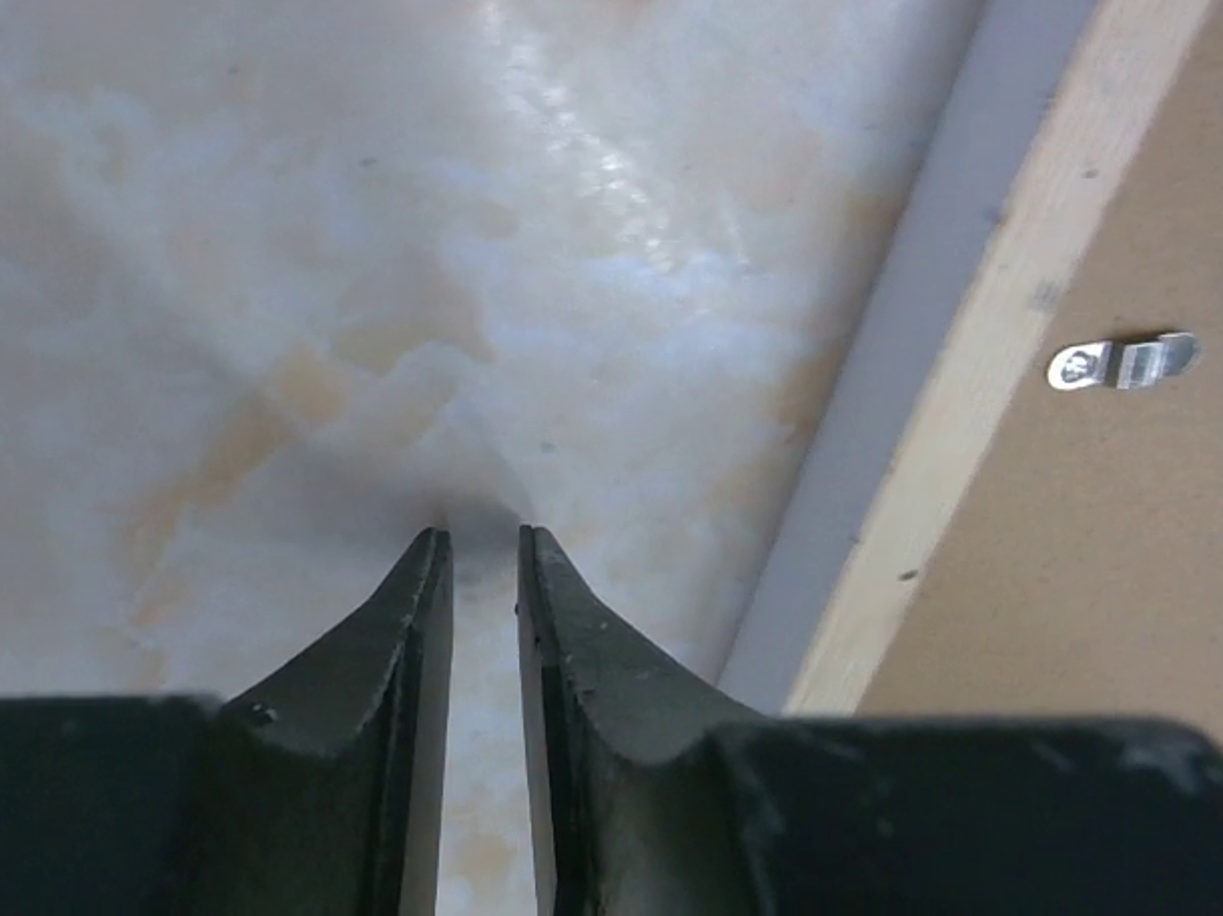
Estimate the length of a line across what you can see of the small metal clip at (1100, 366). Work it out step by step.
Physical size: about 2.8 cm
Endpoints: (1046, 373), (1198, 355)
Apparent size = sqrt((1198 - 1046)^2 + (373 - 355)^2) = 153 px
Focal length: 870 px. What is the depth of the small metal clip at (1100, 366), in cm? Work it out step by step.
Distance = focal length * physical size / apparent size = 870 * 2.8 / 153 = 15.9 cm
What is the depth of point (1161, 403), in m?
0.156
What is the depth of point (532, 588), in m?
0.119
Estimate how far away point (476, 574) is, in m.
0.156
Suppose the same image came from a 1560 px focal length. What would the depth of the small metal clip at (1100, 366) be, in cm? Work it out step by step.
Distance = focal length * physical size / apparent size = 1560 * 2.8 / 153 = 28.5 cm
